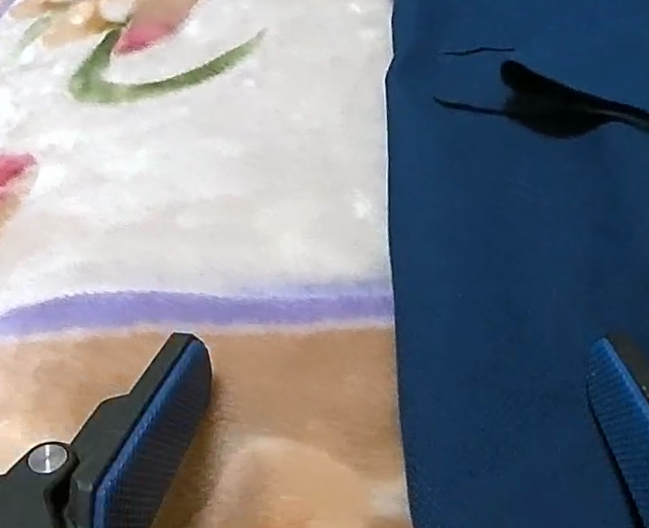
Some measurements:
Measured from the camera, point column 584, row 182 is 15cm away.
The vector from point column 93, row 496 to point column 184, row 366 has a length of 4cm.
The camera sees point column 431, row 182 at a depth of 16cm.
